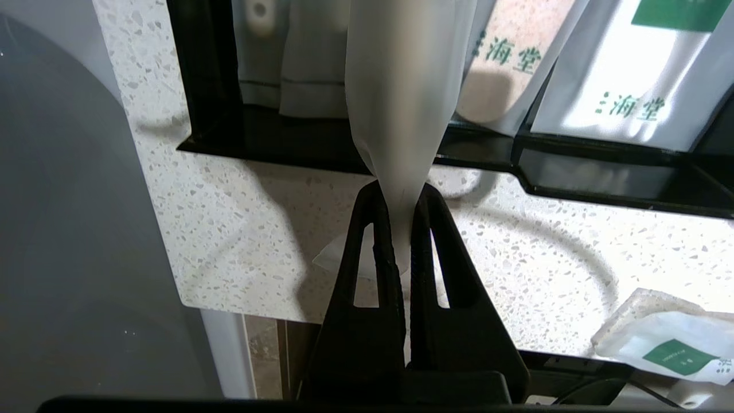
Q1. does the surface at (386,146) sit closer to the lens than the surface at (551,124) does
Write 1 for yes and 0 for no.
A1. 1

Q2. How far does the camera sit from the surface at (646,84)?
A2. The surface at (646,84) appears at a camera distance of 13.9 cm.

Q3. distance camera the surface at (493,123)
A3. The distance between the lens and the surface at (493,123) is 15.8 cm.

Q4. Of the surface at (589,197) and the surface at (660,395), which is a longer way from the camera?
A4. Between the surface at (589,197) and the surface at (660,395), the greater distance from the camera belongs to the surface at (660,395).

